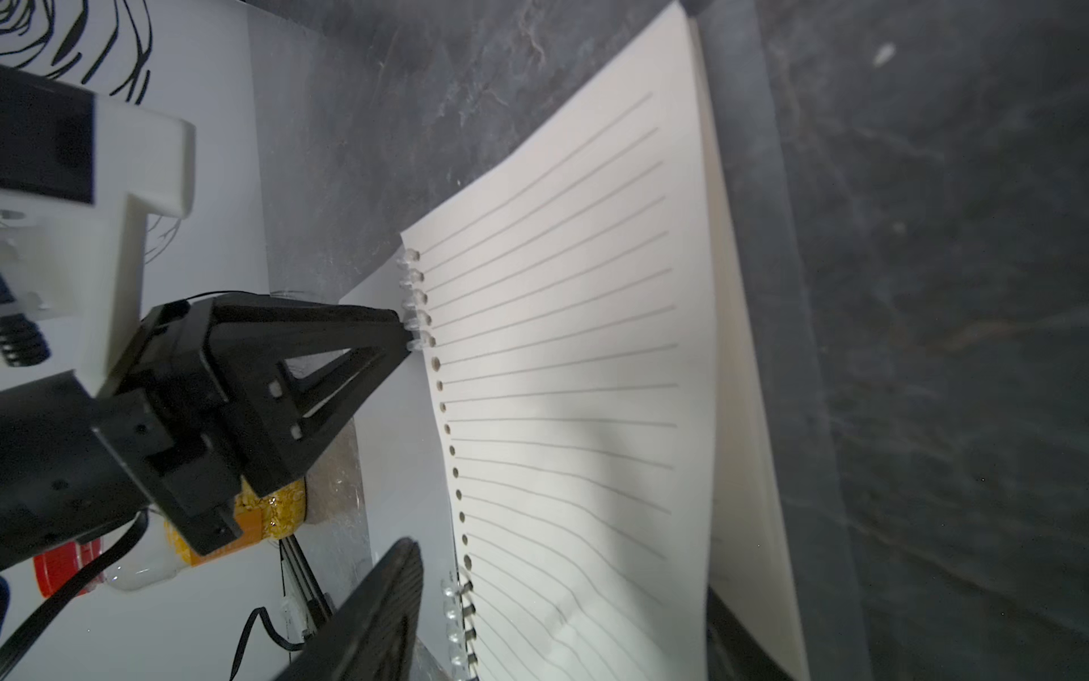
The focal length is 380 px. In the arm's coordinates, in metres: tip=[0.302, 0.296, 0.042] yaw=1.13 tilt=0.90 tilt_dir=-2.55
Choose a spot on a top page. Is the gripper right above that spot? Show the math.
Top page: at (565, 365)
Going straight down, the gripper lands at: (603, 517)
Gap right in the image ≈ -0.015 m
Gap up in the image ≈ 0.041 m
Image right, in the arm's axes = (cos(yaw), sin(yaw)) = (cos(1.13), sin(1.13)) = (0.427, 0.904)
Image up, in the arm's axes = (-sin(yaw), cos(yaw)) = (-0.904, 0.427)
Move = gap right × image right + gap up × image up = -0.015 × (0.427, 0.904) + 0.041 × (-0.904, 0.427) = (-0.043, 0.004) m
Target = tip + move = (0.302, 0.296) + (-0.043, 0.004) = (0.259, 0.300) m
Length of the move = √((-0.043)² + 0.004²) = 0.043 m
Lined up (within 0.02 m)? 0.043 ≥ 0.02, so no
